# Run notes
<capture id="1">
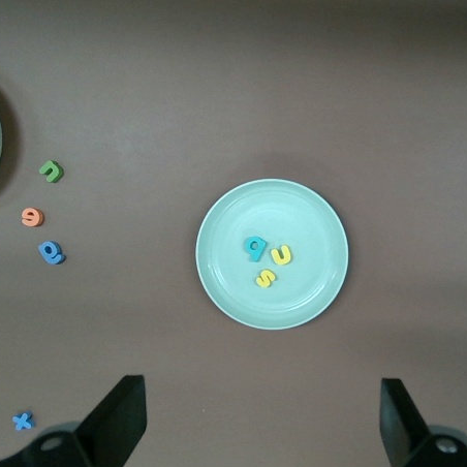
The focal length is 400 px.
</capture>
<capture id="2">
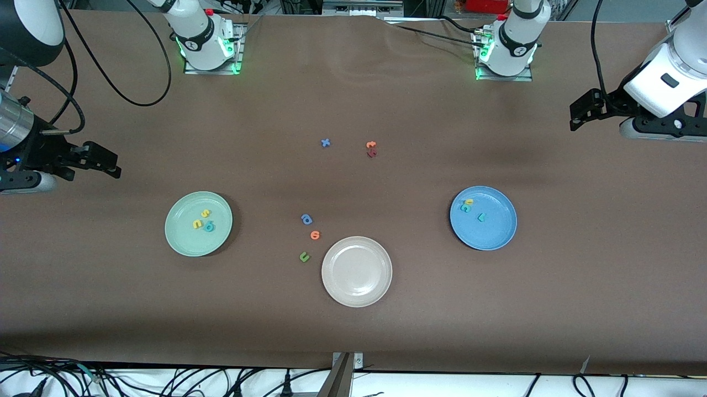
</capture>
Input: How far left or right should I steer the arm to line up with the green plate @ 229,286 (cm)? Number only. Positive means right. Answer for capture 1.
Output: -7.1
